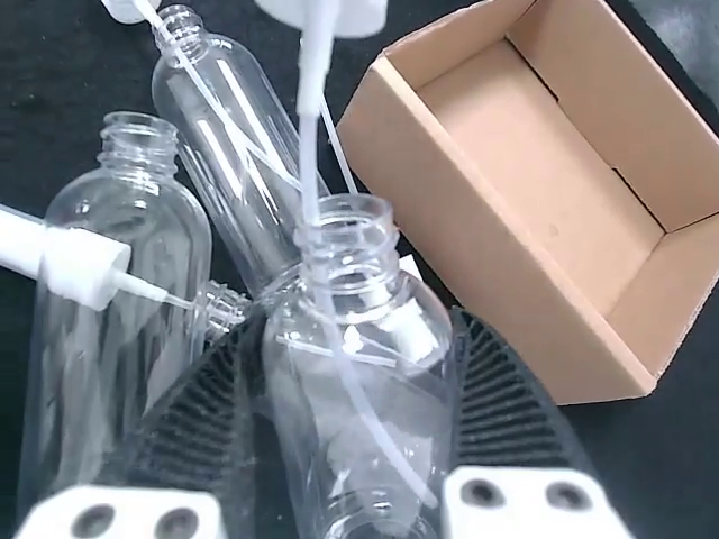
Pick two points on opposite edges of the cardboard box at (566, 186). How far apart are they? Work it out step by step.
Real size ≈ 15.7 cm
Opposite edges: (431, 23), (686, 332)
Apparent size = √((686 − 431)² + (332 − 23)²) = 401 px
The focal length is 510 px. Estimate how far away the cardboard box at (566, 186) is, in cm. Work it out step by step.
Distance from the camera = focal length × real size ÷ apparent size = 510 × 15.7 ÷ 401 = 20.0 cm
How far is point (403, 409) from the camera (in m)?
0.107
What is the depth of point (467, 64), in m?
0.278
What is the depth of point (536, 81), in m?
0.295
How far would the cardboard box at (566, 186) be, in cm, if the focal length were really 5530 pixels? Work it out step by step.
Distance from the camera = focal length × real size ÷ apparent size = 5530 × 15.7 ÷ 401 = 216.5 cm
